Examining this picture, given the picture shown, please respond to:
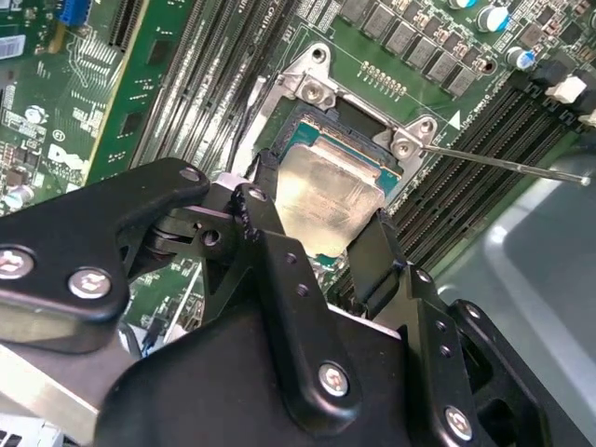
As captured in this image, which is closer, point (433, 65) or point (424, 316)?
point (424, 316)

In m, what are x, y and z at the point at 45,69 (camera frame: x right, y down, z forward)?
(-0.102, -0.062, 0.149)

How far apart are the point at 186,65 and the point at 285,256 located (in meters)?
0.10

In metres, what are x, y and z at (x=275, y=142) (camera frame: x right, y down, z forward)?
(-0.009, -0.034, 0.159)

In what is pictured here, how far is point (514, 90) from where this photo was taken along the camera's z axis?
14.9 cm

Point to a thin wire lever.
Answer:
[503,163]

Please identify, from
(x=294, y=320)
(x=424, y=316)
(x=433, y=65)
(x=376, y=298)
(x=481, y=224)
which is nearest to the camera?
(x=294, y=320)

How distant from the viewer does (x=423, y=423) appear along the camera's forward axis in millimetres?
65

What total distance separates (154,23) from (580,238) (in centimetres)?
17.9

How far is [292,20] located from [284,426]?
0.445 feet

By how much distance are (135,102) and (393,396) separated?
0.13 meters

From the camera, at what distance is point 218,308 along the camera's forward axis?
96 millimetres

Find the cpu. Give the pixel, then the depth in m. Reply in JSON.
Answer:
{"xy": [326, 191], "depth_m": 0.141}

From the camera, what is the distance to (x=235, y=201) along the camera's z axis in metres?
0.11

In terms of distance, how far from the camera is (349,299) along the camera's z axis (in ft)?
0.68

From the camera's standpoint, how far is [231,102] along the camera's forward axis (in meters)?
0.15

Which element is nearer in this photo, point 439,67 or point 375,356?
point 375,356

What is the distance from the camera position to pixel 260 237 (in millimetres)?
90

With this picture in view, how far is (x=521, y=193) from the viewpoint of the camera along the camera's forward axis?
17.9 centimetres
